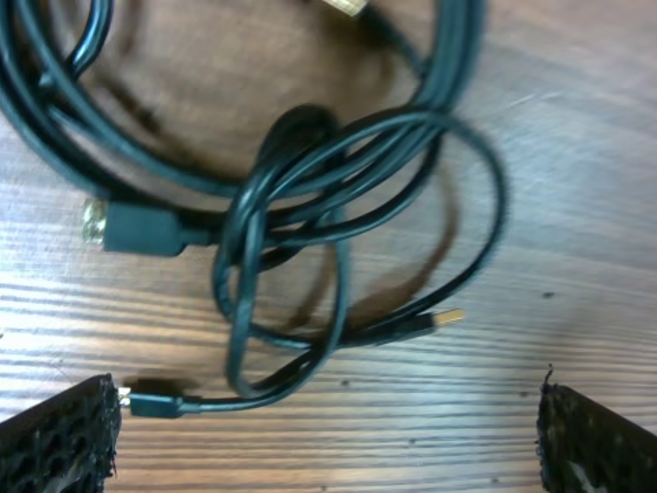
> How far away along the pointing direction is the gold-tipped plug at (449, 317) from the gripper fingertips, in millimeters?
108 mm more.
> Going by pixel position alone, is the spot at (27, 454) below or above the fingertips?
The spot at (27, 454) appears below the fingertips in the image.
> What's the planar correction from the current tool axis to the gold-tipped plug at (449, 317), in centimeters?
You'd move 5.6 cm to the right and 5.3 cm down.
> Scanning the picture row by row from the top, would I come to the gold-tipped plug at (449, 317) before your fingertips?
Yes.
